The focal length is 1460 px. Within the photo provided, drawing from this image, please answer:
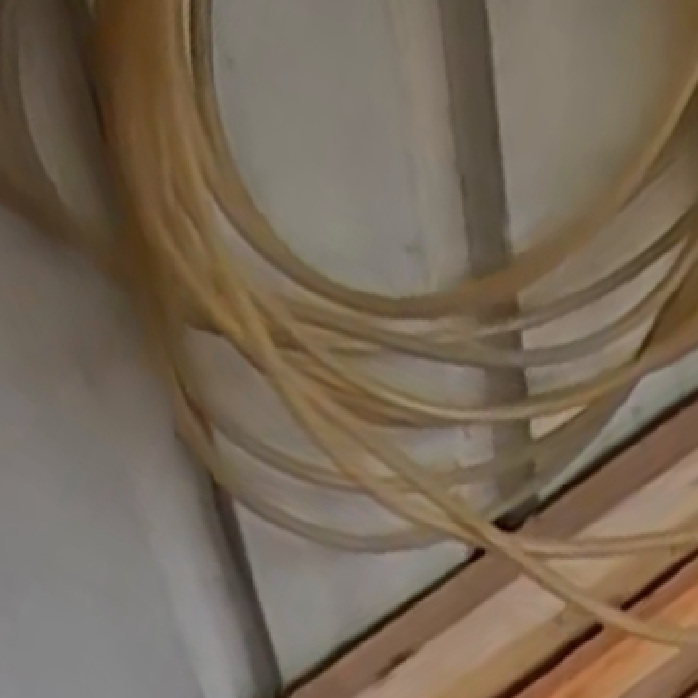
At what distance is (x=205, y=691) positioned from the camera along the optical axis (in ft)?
3.363

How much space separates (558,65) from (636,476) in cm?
31.3

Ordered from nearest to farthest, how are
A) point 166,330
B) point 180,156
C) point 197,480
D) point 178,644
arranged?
point 180,156 < point 166,330 < point 197,480 < point 178,644

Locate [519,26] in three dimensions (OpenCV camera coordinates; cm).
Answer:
(10.2, -19.4, 86.2)

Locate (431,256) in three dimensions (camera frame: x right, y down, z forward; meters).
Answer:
(0.051, -0.057, 0.885)

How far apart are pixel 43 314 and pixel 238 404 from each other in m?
0.124

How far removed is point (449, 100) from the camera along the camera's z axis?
0.846 metres

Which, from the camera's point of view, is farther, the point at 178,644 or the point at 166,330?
the point at 178,644

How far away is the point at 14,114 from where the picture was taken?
728mm

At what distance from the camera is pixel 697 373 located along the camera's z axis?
1.032m

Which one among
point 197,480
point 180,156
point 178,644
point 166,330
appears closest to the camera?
point 180,156

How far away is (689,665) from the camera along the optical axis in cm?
111.3

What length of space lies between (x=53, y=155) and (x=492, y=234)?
28.9 cm

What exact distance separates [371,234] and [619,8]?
19.7 cm

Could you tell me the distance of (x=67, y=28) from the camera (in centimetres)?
71.8

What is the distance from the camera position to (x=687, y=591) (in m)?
1.068

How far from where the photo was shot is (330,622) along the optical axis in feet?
3.386

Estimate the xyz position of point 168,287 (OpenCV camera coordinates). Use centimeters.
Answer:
(-9.4, -3.3, 77.6)

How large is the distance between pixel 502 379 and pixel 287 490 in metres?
0.156

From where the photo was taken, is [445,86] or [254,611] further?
[254,611]

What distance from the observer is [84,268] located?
0.771 m

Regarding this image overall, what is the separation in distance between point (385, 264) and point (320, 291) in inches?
5.08

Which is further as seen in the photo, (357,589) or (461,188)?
(357,589)
